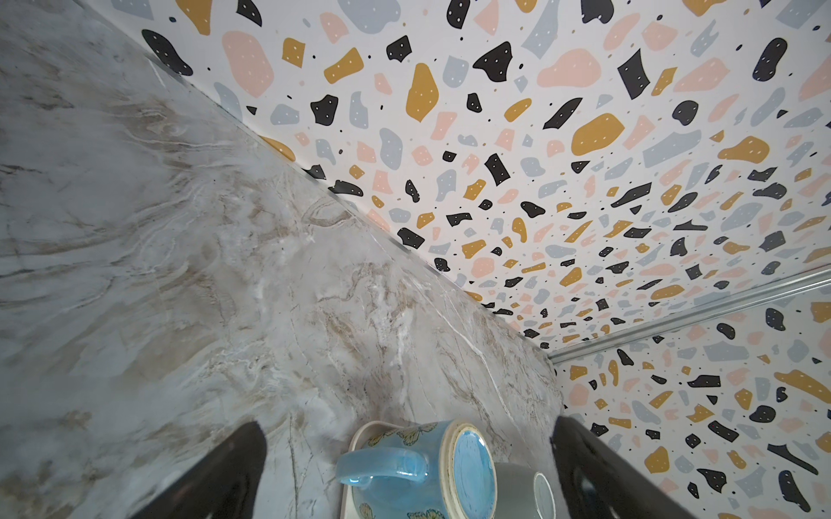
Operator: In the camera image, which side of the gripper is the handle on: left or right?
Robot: left
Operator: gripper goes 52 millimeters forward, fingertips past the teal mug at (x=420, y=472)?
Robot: no
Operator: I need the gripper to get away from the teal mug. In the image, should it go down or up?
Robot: up
